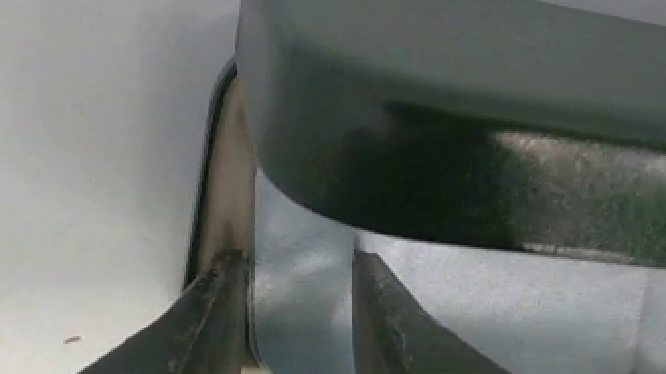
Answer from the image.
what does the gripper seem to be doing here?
reaching for or gripping the silvery grey material
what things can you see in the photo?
dark rounded object, silvery grey sheet, gripper fingers, pale surface
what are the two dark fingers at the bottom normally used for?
gripping and picking things up
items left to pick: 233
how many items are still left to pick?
233 items
Lateral offset direction of the point near (x=554, y=315) relative to the TCP: left or right? Return JSON.
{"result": "right"}
